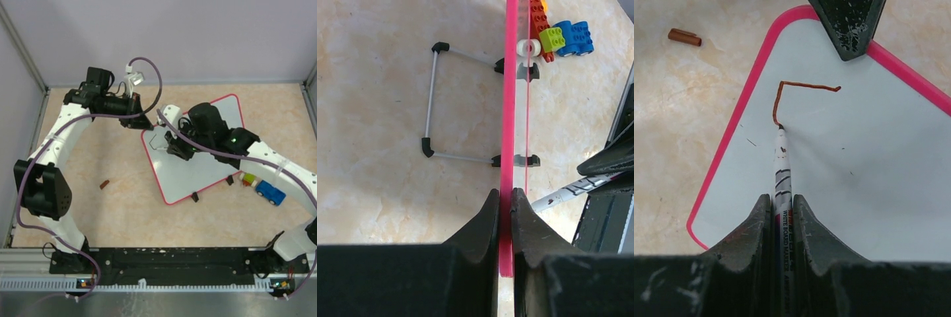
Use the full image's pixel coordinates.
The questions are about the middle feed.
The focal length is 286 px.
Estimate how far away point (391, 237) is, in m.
0.332
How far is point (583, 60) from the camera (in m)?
0.567
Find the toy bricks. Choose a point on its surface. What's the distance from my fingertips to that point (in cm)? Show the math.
Where the fingertips would meet: at (507, 195), depth ≈ 14.9 cm
Toy bricks: at (559, 36), depth ≈ 46.4 cm
Forward = object depth − fingertip depth = 46.4 − 14.9 = 31.5 cm
Right of the fingertips ≈ 8.5 cm
Down from the fingertips ≈ -21.8 cm
Distance = √(forward² + right² + down²) = √(31.5² + 8.5² + (-21.8)²) = 39.2 cm
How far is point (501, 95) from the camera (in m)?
0.451
